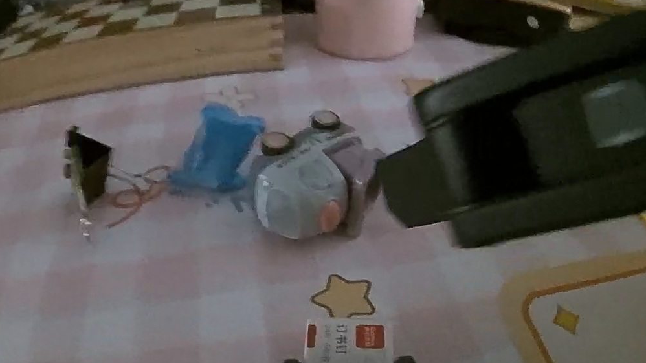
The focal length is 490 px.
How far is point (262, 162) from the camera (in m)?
0.201
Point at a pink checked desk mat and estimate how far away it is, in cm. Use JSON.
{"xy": [27, 312], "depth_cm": 18.4}
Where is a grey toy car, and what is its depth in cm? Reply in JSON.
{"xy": [309, 189], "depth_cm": 19.9}
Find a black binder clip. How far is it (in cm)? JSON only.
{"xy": [89, 166], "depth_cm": 21.5}
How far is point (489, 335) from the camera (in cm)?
19.1
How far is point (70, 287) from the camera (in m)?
0.196
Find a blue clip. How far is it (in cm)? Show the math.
Location: (219, 153)
Opposite edges: (202, 193), (232, 108)
Size in pixels = √((232 - 202)² + (193 - 108)²) = 90 px
Actual size ≈ 4.6 cm
Distance = focal length × actual size / size in pixels = 490 × 4.6 / 90 = 25.0 cm
